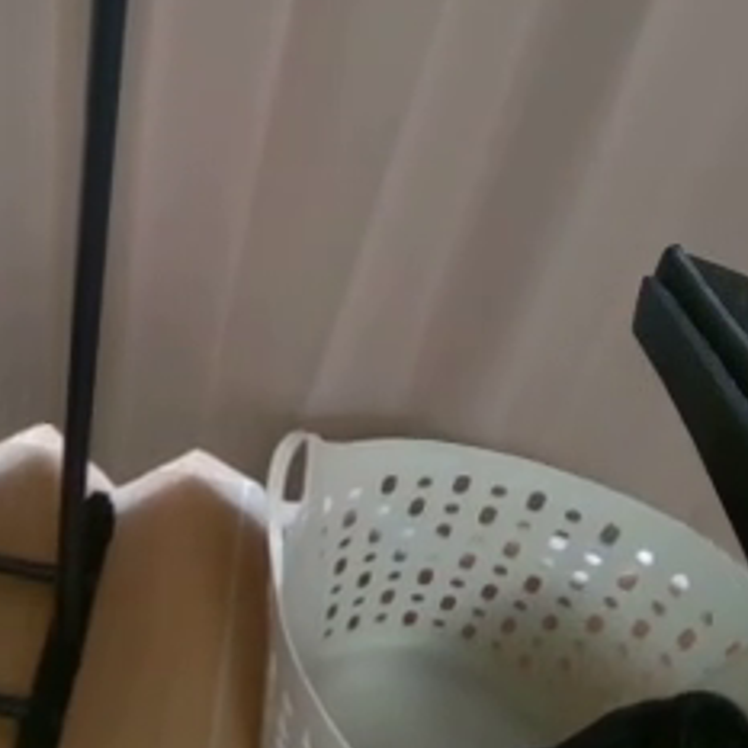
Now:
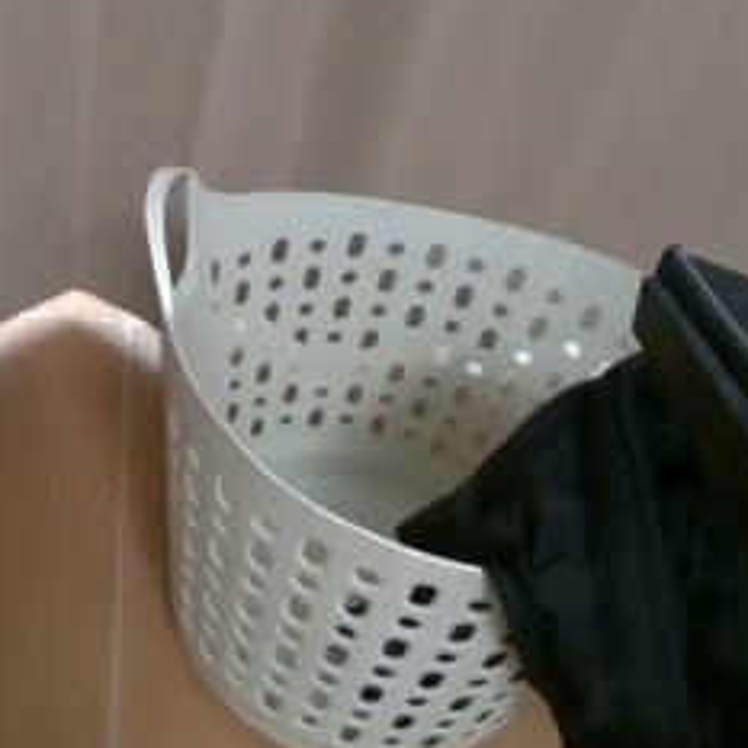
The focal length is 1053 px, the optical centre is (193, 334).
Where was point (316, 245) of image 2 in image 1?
[423, 482]
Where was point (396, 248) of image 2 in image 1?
[498, 491]
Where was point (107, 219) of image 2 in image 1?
[234, 400]
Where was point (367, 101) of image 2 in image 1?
[487, 333]
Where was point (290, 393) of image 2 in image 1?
[388, 595]
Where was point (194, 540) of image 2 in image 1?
out of view
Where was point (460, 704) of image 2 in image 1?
out of view
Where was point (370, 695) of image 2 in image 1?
out of view
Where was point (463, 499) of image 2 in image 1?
out of view
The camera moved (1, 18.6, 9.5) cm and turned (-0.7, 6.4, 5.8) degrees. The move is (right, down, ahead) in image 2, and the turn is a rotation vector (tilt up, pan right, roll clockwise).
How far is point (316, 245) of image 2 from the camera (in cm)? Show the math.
Same point in image 1: (423, 482)
Lens distortion: small
Corrected for the turn = (423, 482) rotated by (0.7, -6.4, -5.8) degrees = (315, 449)
Parallax in y = 449 - 245 = 204 px
Pixels from centre = 449 - 334 = 115 px
Depth = (focal length · move down - pixels from centre · move ahead) / parallax = (1053 · 18.6 - 115 · 9.5) / 204 = (19585.8 - 1092.5) / 204 = 18493.3 / 204 = 90.7 cm
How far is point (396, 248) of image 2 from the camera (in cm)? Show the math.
Same point in image 1: (498, 491)
Lens distortion: small
Corrected for the turn = (498, 491) rotated by (0.7, -6.4, -5.8) degrees = (387, 449)
Parallax in y = 449 - 248 = 201 px
Pixels from centre = 449 - 334 = 115 px
Depth = (focal length · move down - pixels from centre · move ahead) / parallax = (1053 · 18.6 - 115 · 9.5) / 201 = (19585.8 - 1092.5) / 201 = 18493.3 / 201 = 92.0 cm
